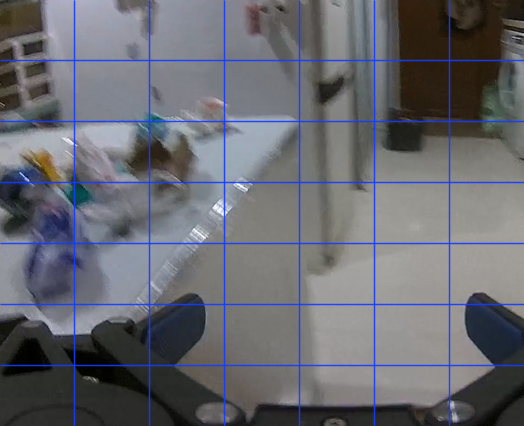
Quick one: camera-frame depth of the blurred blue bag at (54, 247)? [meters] 0.32 metres
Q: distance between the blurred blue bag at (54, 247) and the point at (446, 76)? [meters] 3.27 metres
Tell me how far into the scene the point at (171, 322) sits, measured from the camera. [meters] 0.11 metres
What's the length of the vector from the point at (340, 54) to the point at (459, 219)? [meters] 0.96 metres
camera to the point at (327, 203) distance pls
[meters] 1.45 metres
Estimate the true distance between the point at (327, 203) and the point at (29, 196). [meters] 1.13 metres
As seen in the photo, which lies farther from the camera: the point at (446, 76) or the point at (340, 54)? the point at (446, 76)
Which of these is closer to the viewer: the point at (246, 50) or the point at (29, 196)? the point at (29, 196)
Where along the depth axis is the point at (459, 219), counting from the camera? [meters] 1.75 metres
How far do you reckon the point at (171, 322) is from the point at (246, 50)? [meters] 1.26 metres
